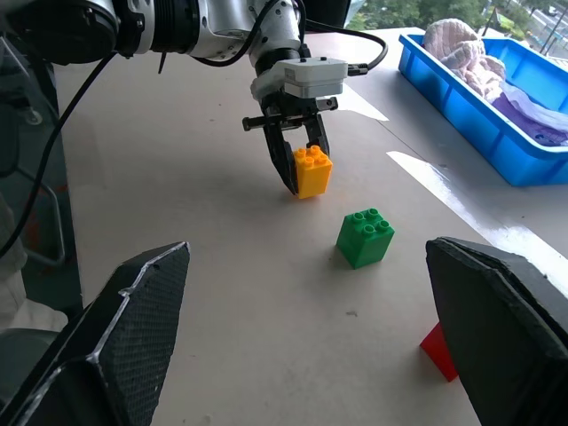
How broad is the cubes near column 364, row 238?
4.8 cm.
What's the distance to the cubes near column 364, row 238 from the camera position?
27.5 cm.
